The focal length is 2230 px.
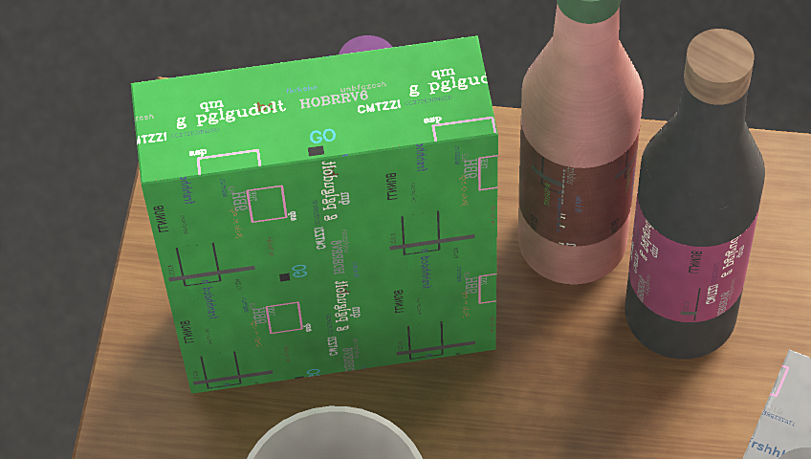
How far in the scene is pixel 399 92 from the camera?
1023mm

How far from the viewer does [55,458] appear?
2.143 meters

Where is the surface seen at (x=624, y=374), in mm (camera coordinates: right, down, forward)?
(116, 76, 1174)

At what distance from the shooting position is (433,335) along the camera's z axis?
116.0 cm

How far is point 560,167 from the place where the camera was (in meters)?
1.109

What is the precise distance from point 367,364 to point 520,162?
136 mm

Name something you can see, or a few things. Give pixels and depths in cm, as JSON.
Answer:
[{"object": "bottle", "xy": [696, 207], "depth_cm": 105.6}]

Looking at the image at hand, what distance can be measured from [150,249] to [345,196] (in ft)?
0.726

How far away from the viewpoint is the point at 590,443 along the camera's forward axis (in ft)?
3.786

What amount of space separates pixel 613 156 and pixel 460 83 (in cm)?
11.6

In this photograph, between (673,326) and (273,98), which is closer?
(273,98)

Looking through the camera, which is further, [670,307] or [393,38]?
[393,38]

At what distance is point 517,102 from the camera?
2345 mm

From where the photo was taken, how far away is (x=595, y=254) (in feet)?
3.874

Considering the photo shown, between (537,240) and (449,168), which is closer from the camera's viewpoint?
(449,168)

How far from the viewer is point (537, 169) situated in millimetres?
1125

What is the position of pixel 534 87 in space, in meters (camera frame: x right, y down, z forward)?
(0.063, -0.069, 1.088)

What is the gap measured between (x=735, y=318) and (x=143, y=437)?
317 millimetres
